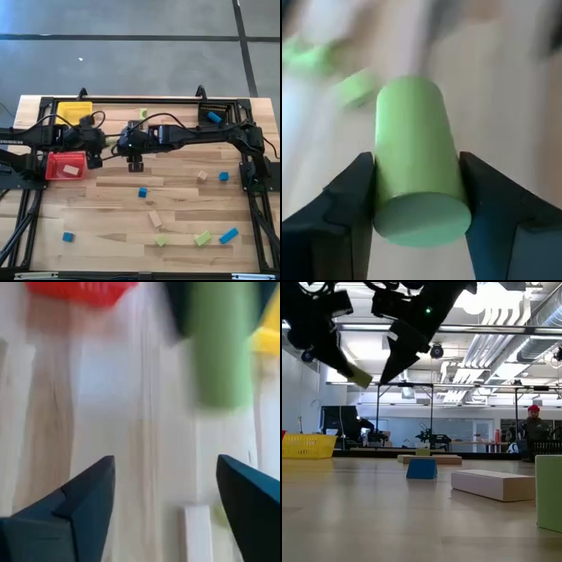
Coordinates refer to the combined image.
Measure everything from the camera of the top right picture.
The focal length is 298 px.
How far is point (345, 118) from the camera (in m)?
0.324
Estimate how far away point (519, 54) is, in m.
0.287
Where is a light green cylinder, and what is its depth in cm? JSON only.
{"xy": [413, 160], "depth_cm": 8.8}
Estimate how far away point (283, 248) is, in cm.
3.5
